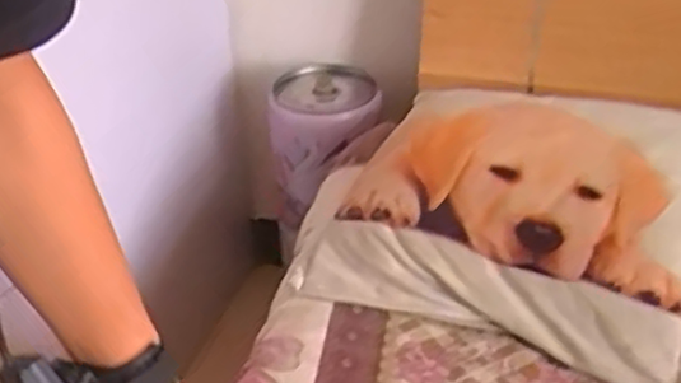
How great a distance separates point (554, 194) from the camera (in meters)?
0.940

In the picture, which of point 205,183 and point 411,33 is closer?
point 411,33

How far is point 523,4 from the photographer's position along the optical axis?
1.081 meters

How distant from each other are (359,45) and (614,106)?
0.415m

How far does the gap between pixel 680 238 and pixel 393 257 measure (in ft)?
0.971

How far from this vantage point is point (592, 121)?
0.991 m

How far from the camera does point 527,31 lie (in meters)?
1.098

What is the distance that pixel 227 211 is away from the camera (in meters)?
1.544

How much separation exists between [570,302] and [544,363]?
0.213 ft

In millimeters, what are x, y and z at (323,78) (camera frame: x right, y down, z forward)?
(-25, -170, 1288)

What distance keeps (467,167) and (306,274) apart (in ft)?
0.691

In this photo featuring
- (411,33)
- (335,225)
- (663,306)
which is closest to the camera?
(663,306)

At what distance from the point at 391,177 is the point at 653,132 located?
30.0 centimetres

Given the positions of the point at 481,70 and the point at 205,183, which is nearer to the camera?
the point at 481,70

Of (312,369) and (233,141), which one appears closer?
(312,369)

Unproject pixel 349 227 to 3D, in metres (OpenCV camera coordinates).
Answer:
(0.010, 0.039, 0.937)

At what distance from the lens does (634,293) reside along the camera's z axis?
83.9 cm

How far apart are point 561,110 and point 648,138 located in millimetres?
115

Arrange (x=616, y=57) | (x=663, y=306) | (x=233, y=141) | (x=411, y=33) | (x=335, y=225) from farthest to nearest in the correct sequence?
(x=233, y=141)
(x=411, y=33)
(x=616, y=57)
(x=335, y=225)
(x=663, y=306)

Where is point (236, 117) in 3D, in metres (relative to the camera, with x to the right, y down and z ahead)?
(-0.179, -0.127, 1.477)

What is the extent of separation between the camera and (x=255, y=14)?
53.75 inches

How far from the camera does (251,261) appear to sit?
153.7 cm

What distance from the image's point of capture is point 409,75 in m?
1.206
